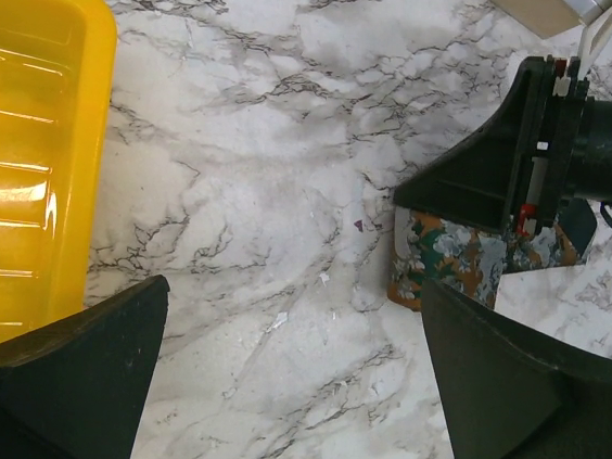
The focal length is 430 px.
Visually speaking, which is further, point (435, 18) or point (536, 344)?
point (435, 18)

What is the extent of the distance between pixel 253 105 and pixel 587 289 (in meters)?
0.389

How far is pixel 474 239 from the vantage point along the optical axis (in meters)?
0.281

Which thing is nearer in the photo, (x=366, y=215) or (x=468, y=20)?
(x=366, y=215)

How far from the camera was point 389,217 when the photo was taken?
0.317 meters

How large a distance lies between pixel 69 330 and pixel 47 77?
6.90 inches

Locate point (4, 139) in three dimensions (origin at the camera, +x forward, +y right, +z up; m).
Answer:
(0.208, -0.147, 0.044)

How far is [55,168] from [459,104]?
0.977ft

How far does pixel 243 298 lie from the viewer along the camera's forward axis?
0.872 feet

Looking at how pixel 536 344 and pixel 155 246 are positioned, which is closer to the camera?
pixel 536 344

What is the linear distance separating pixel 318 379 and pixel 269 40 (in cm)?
22.7

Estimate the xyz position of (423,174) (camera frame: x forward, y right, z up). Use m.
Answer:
(0.279, 0.078, 0.036)

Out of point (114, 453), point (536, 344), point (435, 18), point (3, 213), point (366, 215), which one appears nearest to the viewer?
point (536, 344)

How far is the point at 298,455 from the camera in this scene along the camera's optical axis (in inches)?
11.08

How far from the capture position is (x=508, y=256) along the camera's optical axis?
0.322m

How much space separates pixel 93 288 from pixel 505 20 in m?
0.397

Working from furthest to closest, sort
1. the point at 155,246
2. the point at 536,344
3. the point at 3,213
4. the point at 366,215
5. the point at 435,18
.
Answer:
the point at 435,18 → the point at 366,215 → the point at 155,246 → the point at 3,213 → the point at 536,344

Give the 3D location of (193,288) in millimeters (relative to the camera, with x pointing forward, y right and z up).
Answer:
(252, -66, -35)

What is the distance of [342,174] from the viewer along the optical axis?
29.9 centimetres

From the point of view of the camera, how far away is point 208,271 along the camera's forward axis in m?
0.256

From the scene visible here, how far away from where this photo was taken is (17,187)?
0.691ft

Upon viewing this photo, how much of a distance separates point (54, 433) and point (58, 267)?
0.099m

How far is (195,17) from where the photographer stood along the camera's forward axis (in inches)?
10.00
